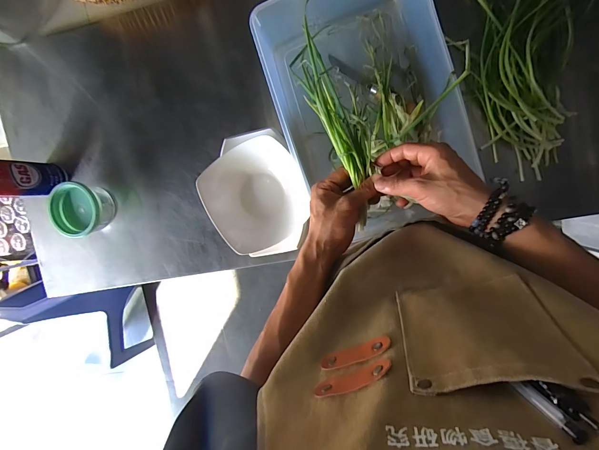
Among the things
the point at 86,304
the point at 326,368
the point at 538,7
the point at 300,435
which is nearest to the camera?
the point at 300,435

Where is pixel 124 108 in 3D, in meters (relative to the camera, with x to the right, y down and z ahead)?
(-0.345, -0.229, 0.617)

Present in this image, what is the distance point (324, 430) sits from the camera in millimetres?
207

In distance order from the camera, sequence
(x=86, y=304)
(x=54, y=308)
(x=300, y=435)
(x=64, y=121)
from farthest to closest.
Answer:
(x=86, y=304)
(x=54, y=308)
(x=64, y=121)
(x=300, y=435)

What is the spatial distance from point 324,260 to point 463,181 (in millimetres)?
183

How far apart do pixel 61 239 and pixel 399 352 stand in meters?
0.699

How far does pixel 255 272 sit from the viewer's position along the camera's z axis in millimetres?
1468

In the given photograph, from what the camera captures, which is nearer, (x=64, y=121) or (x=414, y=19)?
(x=414, y=19)

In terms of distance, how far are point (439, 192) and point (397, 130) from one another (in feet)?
0.665

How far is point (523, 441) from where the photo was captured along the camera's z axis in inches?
6.45

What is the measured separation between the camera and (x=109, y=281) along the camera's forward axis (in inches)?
25.08

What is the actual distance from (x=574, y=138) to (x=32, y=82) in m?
1.547

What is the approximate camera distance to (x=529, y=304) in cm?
25.1

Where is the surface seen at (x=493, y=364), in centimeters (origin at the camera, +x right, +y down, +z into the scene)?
(12.2, 8.8, 19.7)

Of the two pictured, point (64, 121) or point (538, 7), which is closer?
point (538, 7)

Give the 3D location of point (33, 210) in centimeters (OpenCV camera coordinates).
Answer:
(-54.0, -2.8, 63.5)

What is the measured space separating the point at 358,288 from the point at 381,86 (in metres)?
0.345

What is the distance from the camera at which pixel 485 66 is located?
491 mm

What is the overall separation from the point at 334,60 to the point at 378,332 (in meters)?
0.454

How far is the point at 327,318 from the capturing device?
306 millimetres

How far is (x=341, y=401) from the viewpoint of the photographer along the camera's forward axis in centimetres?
22.3

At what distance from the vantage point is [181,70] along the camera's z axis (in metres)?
0.583

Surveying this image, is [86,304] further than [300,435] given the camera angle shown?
Yes
